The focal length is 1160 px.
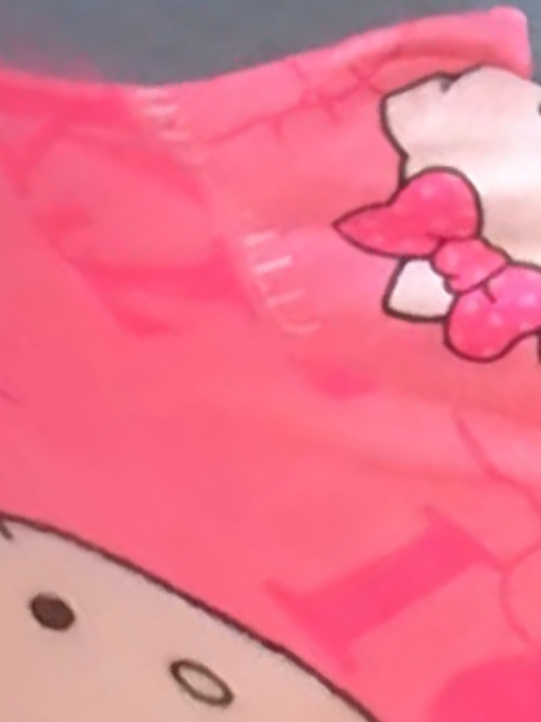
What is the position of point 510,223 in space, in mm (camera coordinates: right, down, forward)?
(164, -93, 775)

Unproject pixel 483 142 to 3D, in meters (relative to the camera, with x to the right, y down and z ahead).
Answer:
(0.146, -0.149, 0.775)

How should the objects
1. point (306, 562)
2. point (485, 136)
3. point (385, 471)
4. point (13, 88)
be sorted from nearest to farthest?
point (306, 562) < point (385, 471) < point (13, 88) < point (485, 136)

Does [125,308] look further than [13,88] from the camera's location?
No

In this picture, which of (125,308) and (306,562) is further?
(125,308)

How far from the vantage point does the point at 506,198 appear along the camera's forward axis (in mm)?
775

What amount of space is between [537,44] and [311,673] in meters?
0.539

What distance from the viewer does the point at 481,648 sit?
54.1cm

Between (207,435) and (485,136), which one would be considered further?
(485,136)

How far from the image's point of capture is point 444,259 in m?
0.745

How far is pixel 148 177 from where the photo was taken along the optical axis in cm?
72.6

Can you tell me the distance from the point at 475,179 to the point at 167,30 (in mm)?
301

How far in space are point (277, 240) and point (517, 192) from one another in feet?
0.567

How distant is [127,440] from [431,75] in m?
0.391

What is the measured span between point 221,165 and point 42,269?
21.0cm

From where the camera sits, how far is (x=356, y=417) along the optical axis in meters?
0.647

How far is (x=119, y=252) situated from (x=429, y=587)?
25.4 cm

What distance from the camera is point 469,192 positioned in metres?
0.780

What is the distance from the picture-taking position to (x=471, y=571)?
0.581m

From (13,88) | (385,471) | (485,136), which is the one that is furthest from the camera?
(485,136)

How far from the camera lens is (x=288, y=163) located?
78.7 centimetres

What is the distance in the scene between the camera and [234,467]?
558 mm

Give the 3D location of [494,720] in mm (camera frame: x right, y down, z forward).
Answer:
(96, 153, 509)
